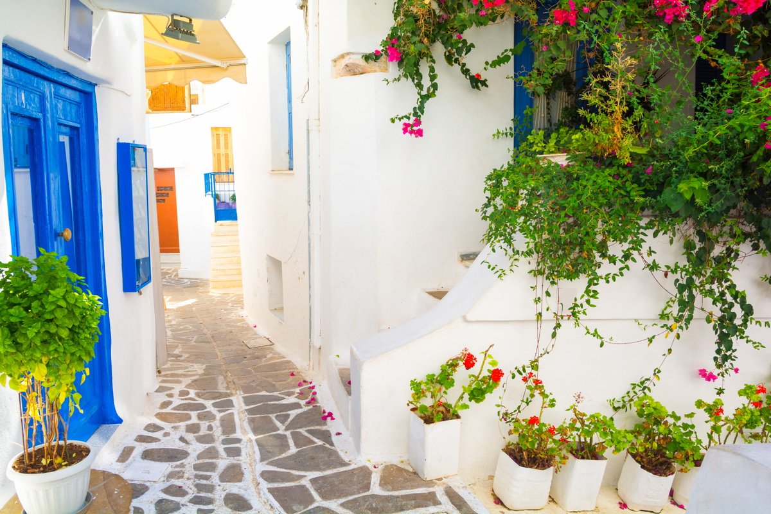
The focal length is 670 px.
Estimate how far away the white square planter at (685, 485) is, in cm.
449.6
